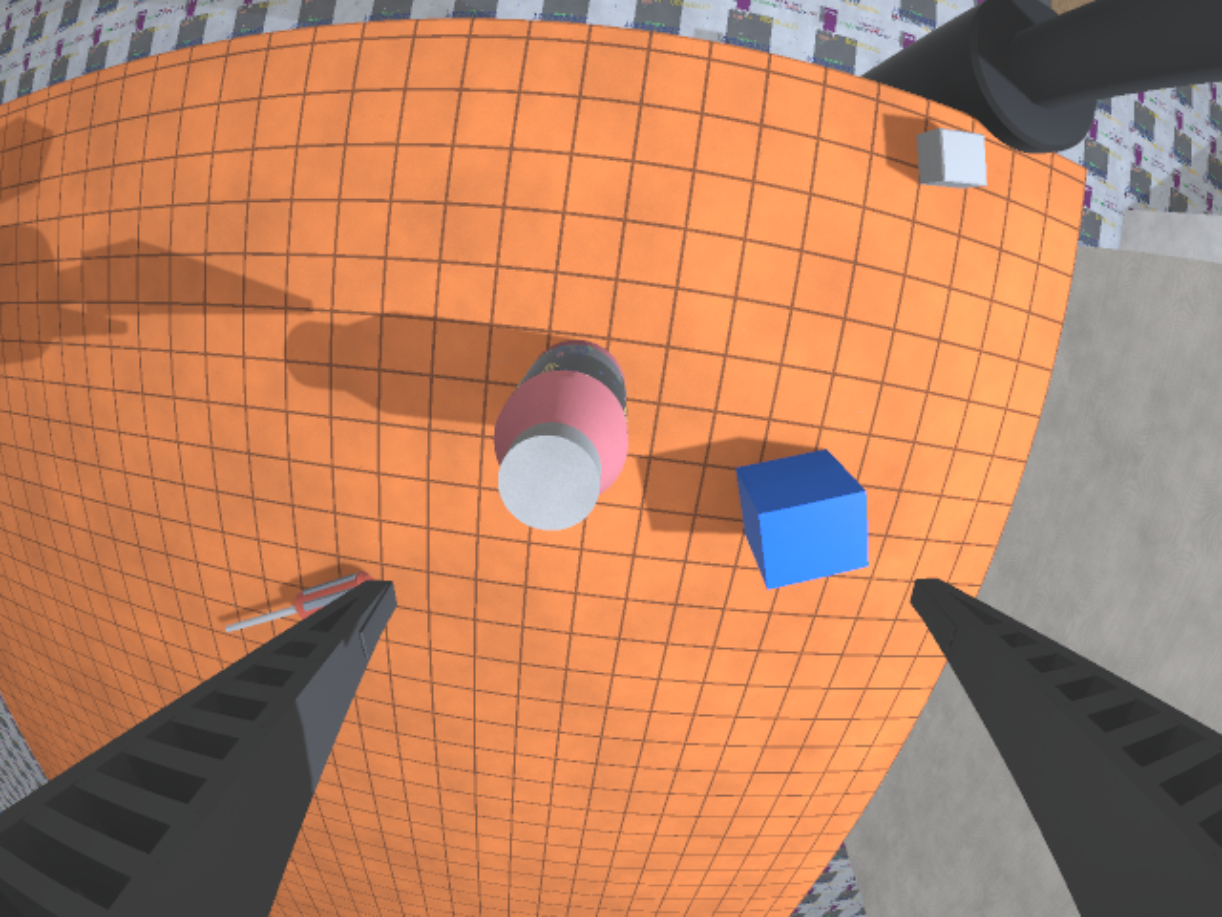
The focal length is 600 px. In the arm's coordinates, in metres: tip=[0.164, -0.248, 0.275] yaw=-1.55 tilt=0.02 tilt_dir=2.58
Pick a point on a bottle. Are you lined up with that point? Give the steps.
Bottle: at (560, 432)
Going straight down, the gripper lands at: (635, 373)
Error right in the image ≈ -0.025 m
Error up in the image ≈ 0.008 m (as if seen from straight overhead; perspective puts the point's pixel below the landing spot)
Image right, in the arm's axes = (cos(yaw), sin(yaw)) = (cos(-1.55), sin(-1.55)) = (0.021, -1.000)
Image up, in the arm's axes = (-sin(yaw), cos(yaw)) = (1.000, 0.021)
Move = error right × image right + error up × image up = -0.025 × (0.021, -1.000) + 0.008 × (1.000, 0.021) = (0.007, 0.025) m
Target = tip + move = (0.164, -0.248) + (0.007, 0.025) = (0.171, -0.223) m
Distance to move = √(0.007² + 0.025²) = 0.026 m
Lined up (within 0.02 m)? 0.026 ≥ 0.02, so no
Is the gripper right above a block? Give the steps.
Block: at (802, 518)
Going straight down, the gripper lands at: (635, 373)
Error right in the image ≈ 0.072 m
Error up in the image ≈ -0.051 m
Image right, in the arm's axes = (cos(yaw), sin(yaw)) = (cos(-1.55), sin(-1.55)) = (0.021, -1.000)
Image up, in the arm's axes = (-sin(yaw), cos(yaw)) = (1.000, 0.021)
Move = error right × image right + error up × image up = 0.072 × (0.021, -1.000) + (-0.051) × (1.000, 0.021) = (-0.049, -0.073) m
Target = tip + move = (0.164, -0.248) + (-0.049, -0.073) = (0.115, -0.321) m
Distance to move = √((-0.049)² + (-0.073)²) = 0.088 m
Lined up (within 0.02 m)? 0.088 ≥ 0.02, so no
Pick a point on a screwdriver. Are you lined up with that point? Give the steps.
Screwdriver: at (310, 600)
Going straight down, the gripper lands at: (635, 373)
Error right in the image ≈ -0.187 m
Error up in the image ≈ -0.127 m
Image right, in the arm's axes = (cos(yaw), sin(yaw)) = (cos(-1.55), sin(-1.55)) = (0.021, -1.000)
Image up, in the arm's axes = (-sin(yaw), cos(yaw)) = (1.000, 0.021)
Move = error right × image right + error up × image up = -0.187 × (0.021, -1.000) + (-0.127) × (1.000, 0.021) = (-0.131, 0.184) m
Target = tip + move = (0.164, -0.248) + (-0.131, 0.184) = (0.033, -0.064) m
Distance to move = √((-0.131)² + 0.184²) = 0.226 m
Lined up (within 0.02 m)? 0.226 ≥ 0.02, so no
